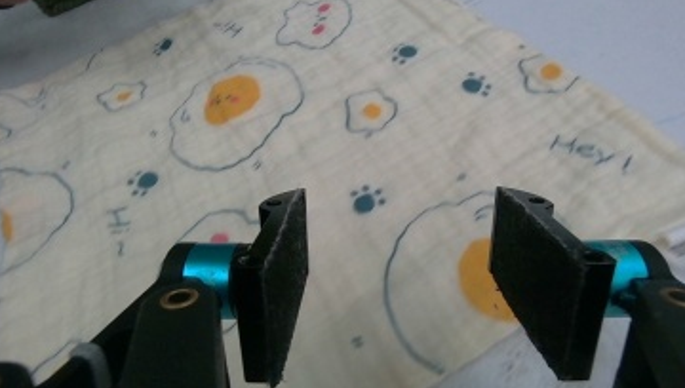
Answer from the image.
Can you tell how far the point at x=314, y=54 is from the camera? Approximately 25.1 centimetres.
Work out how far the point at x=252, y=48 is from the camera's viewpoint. Depth: 26.7 centimetres.
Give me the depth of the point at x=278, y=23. Around 27.9 centimetres.
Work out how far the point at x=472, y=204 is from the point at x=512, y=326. ~5.2 centimetres
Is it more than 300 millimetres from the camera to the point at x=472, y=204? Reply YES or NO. NO
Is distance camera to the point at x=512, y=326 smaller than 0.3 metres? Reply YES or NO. YES
